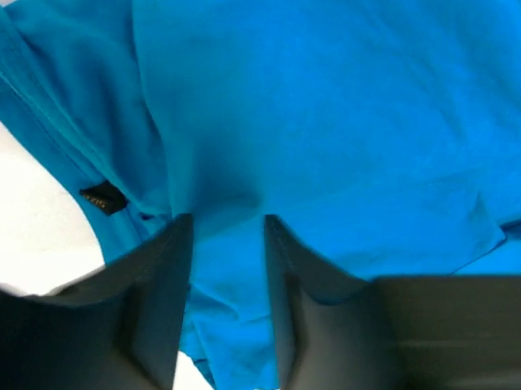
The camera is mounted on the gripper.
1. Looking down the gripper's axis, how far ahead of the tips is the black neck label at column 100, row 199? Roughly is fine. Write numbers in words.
two centimetres
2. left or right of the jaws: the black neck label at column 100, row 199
left
